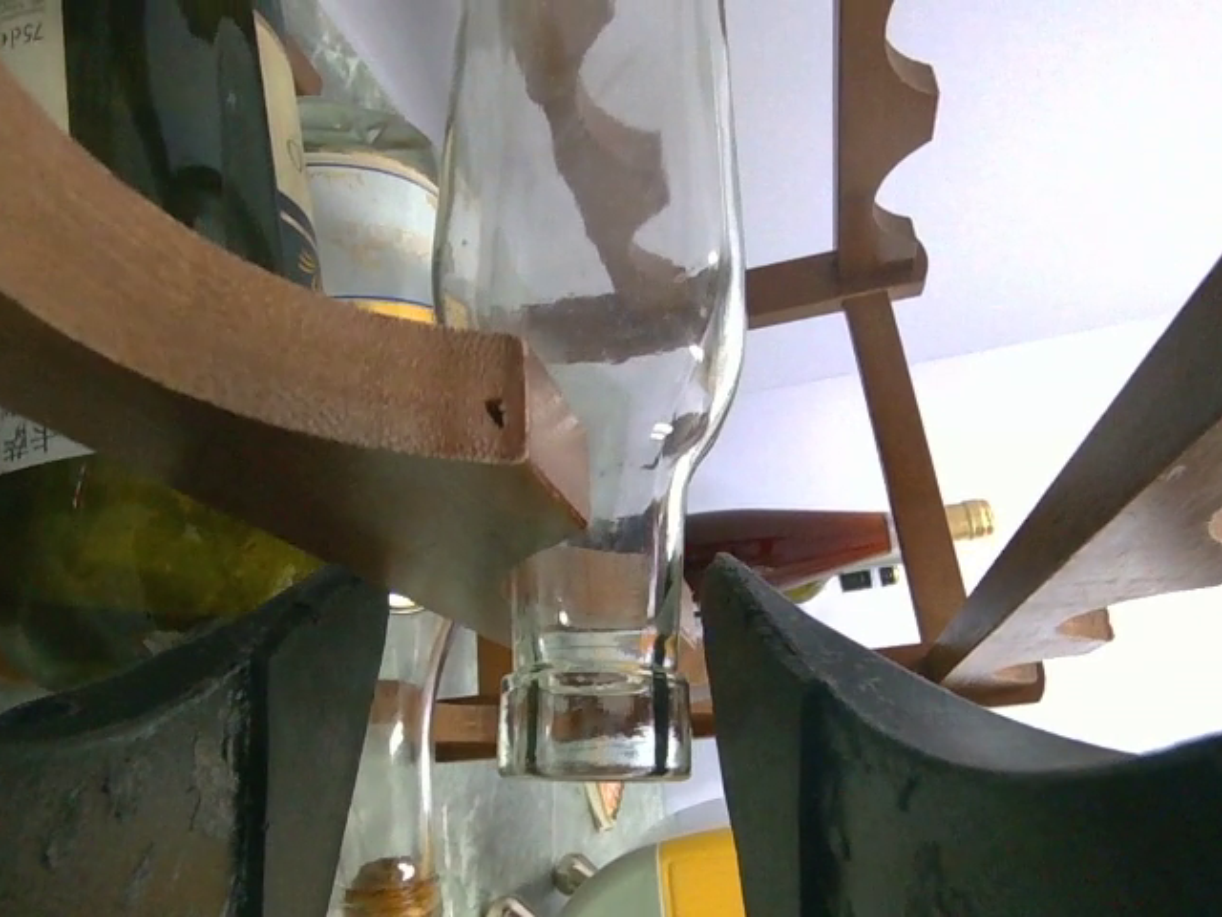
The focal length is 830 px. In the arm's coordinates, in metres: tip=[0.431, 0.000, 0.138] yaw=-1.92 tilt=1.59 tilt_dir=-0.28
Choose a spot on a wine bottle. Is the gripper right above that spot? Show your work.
Wine bottle: pixel (98, 562)
Spot straight below the gripper: (542, 560)
Offset right in the picture ≈ -0.035 m
Offset up in the picture ≈ -0.010 m
Picture right, in the arm's axes = (cos(yaw), sin(yaw)) = (cos(-1.92), sin(-1.92)) = (-0.342, -0.940)
Picture up, in the arm's axes = (-sin(yaw), cos(yaw)) = (0.940, -0.342)
Move = offset right × picture right + offset up × picture up = -0.035 × (-0.342, -0.940) + (-0.010) × (0.940, -0.342) = (0.003, 0.036) m
Target = tip + move = (0.431, 0.000) + (0.003, 0.036) = (0.434, 0.036) m
Distance to move = √(0.003² + 0.036²) = 0.036 m
Lined up (within 0.02 m)? 0.036 ≥ 0.02, so no
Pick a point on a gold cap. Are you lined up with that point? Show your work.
Gold cap: pixel (974, 507)
Spot straight below the gripper: (542, 560)
Offset right in the picture ≈ 0.315 m
Offset up in the picture ≈ 0.233 m
Picture right, in the arm's axes = (cos(yaw), sin(yaw)) = (cos(-1.92), sin(-1.92)) = (-0.342, -0.940)
Picture up, in the arm's axes = (-sin(yaw), cos(yaw)) = (0.940, -0.342)
Move = offset right × picture right + offset up × picture up = 0.315 × (-0.342, -0.940) + 0.233 × (0.940, -0.342) = (0.111, -0.376) m
Target = tip + move = (0.431, 0.000) + (0.111, -0.376) = (0.542, -0.376) m
Distance to move = √(0.111² + (-0.376)²) = 0.392 m
Lined up (within 0.02 m)? 0.392 ≥ 0.02, so no
